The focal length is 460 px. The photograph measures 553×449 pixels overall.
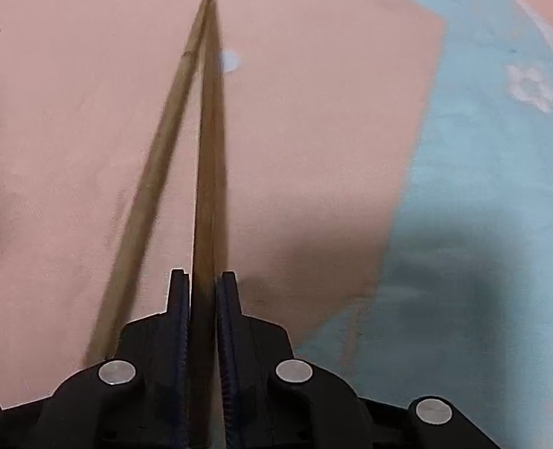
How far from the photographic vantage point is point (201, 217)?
0.15m

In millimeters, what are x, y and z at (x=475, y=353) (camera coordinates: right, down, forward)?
(66, 43, 135)

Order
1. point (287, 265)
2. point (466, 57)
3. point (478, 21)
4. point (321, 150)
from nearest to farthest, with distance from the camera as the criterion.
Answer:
point (287, 265) → point (321, 150) → point (466, 57) → point (478, 21)

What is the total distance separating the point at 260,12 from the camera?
239 millimetres

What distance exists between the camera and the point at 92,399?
68 millimetres

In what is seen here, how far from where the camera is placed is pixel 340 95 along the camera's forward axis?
0.20 meters

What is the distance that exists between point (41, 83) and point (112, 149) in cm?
6.7

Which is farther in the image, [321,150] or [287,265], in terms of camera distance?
[321,150]

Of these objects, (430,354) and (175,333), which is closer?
(175,333)

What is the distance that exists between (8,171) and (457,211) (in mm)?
180

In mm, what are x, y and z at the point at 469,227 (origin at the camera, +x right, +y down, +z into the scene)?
(74, 3, 162)

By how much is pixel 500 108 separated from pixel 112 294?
7.67 inches

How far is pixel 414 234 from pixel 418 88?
0.09 m

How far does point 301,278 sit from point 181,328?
60 mm

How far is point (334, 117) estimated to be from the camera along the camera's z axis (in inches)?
7.55

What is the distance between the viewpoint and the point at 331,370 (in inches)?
5.14

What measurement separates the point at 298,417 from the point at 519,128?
0.607 feet

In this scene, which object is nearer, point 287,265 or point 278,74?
point 287,265

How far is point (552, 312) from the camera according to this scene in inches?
5.62

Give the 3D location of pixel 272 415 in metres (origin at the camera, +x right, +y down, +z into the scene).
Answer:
(0.000, 0.033, 0.074)

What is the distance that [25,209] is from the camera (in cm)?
15.4

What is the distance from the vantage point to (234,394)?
77 mm

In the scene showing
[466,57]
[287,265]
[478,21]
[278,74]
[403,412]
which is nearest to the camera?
[403,412]
